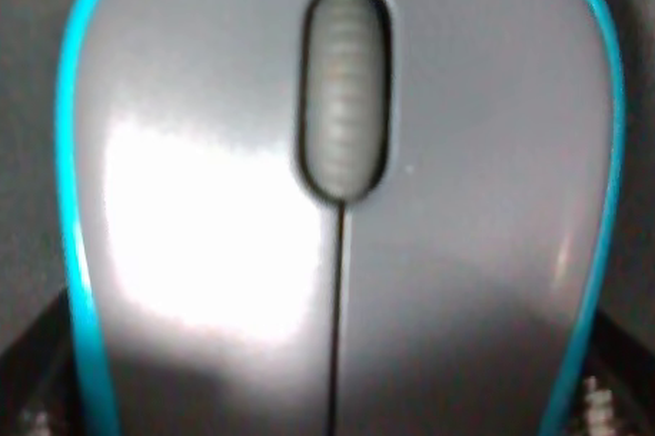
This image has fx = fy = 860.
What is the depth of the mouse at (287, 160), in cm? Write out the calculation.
Physical size ≈ 6.1 cm
Edges: (56, 160), (621, 160)
Apparent size = 621 - 56 = 565 px
Distance from the camera = focal length × physical size / apparent size = 860 × 6.1 / 565 = 9.3 cm
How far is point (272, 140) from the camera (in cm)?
9.0
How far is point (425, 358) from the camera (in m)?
0.091
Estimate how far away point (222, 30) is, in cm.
9.1
